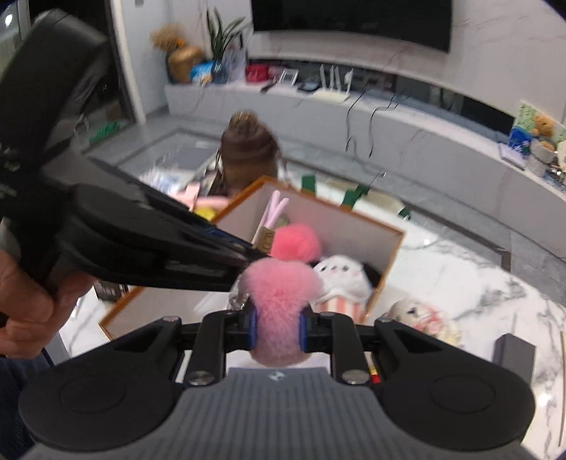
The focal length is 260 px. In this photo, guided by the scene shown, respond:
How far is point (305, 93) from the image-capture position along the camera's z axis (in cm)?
138.9

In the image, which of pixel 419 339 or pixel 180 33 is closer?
pixel 419 339

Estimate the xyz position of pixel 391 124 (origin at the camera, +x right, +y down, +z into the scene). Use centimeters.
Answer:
(56.1, -56.3, 114.2)

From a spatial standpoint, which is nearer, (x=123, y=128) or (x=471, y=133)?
(x=471, y=133)

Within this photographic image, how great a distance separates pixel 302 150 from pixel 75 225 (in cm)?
154.4

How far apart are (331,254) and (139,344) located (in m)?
0.343

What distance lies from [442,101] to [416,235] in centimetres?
121.5

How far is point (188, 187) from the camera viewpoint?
20.47 inches

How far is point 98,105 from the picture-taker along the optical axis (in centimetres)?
219.2

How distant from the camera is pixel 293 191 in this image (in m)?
0.364

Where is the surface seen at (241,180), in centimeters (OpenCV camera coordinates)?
(-6.7, -10.7, 48.1)

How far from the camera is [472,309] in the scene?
0.328m

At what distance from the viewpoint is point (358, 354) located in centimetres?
6.8

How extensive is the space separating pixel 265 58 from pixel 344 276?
1.850 m

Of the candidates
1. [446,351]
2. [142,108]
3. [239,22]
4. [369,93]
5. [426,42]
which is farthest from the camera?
[142,108]

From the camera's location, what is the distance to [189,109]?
6.662 ft

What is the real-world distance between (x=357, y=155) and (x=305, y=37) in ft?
2.764

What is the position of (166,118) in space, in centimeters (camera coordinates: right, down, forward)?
(-107.1, -115.2, 220.7)

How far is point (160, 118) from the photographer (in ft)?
7.436

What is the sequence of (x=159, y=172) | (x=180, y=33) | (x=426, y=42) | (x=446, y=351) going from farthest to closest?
(x=180, y=33), (x=426, y=42), (x=159, y=172), (x=446, y=351)

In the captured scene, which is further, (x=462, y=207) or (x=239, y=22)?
(x=239, y=22)

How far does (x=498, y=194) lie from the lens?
3.107 ft

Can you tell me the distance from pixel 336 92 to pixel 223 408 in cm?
160.9
